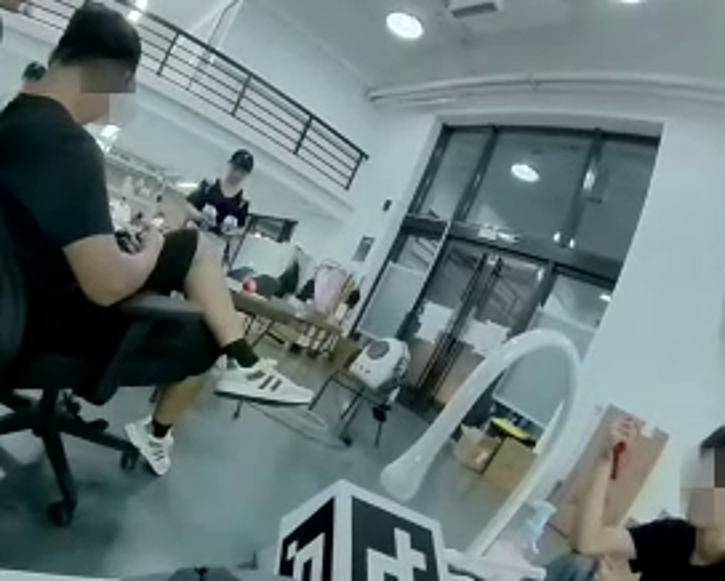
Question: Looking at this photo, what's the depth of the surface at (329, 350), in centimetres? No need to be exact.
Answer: ~583 centimetres.

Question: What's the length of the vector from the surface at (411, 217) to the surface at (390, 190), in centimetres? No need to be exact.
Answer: ~55 centimetres.

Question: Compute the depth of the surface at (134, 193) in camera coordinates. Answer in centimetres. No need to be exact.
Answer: ~520 centimetres.

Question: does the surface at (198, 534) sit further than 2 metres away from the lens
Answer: No.

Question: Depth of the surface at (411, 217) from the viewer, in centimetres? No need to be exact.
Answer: ~661 centimetres.

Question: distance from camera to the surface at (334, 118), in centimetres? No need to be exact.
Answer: ~676 centimetres.

